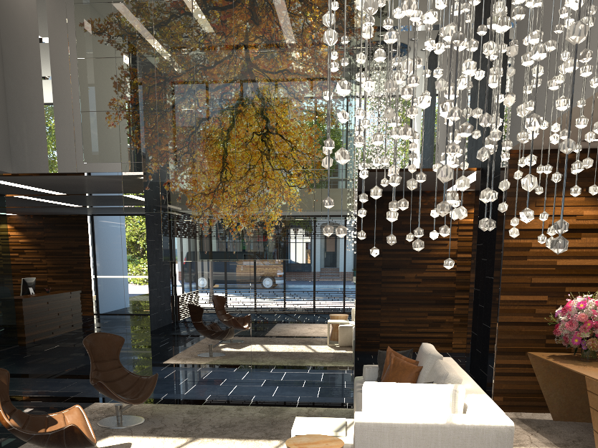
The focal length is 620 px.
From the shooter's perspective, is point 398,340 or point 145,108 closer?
point 145,108

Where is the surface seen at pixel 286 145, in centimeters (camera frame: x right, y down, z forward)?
(-14, -86, 744)

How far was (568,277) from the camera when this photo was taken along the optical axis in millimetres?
6678

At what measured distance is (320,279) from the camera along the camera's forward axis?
826 cm

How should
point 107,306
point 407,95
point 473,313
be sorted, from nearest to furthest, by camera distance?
1. point 407,95
2. point 473,313
3. point 107,306

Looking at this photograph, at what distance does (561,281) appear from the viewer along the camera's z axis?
667 centimetres

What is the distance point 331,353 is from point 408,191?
395 centimetres

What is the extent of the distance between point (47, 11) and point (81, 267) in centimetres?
1011

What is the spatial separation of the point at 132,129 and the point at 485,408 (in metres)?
5.25

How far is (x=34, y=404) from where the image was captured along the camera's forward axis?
6.98 metres

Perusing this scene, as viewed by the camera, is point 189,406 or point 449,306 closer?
point 189,406

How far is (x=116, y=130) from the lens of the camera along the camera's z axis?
7609mm

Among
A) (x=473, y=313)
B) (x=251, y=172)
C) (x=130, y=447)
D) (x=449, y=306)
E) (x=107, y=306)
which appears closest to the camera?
(x=130, y=447)

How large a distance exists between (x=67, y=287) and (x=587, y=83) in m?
15.8

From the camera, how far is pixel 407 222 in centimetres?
1109

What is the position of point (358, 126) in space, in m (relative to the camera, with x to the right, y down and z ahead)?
(0.20, -0.31, 2.19)

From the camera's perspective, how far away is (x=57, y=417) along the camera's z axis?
477 centimetres

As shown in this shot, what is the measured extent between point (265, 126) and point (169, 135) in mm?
1117

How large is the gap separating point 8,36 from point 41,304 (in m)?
5.80

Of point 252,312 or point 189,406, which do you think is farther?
point 252,312

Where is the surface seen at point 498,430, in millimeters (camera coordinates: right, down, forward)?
(1293, 1303, 3811)

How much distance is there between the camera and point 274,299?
8292 millimetres

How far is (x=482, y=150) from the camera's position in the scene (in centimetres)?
173
